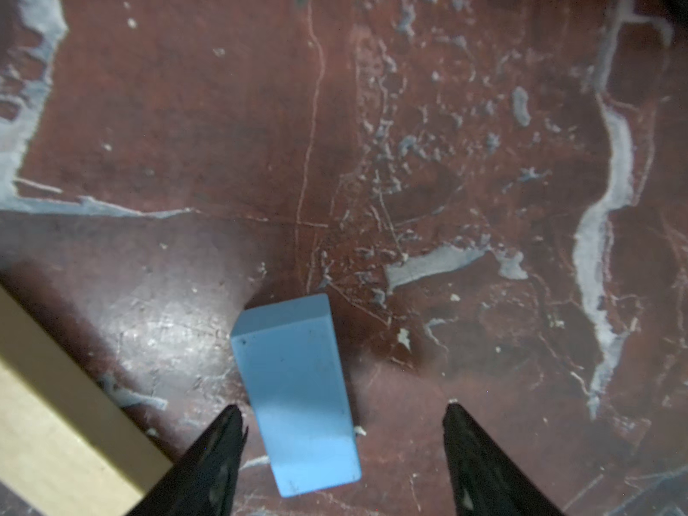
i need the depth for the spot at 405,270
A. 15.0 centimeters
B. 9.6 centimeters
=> B
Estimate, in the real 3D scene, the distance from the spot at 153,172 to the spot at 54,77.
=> 2.9 centimeters
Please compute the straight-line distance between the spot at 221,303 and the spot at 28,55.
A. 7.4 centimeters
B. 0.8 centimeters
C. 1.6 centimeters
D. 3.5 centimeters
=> A
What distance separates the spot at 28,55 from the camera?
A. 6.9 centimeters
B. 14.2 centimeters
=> A
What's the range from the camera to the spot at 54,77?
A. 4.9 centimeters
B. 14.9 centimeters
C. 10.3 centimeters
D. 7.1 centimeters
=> D
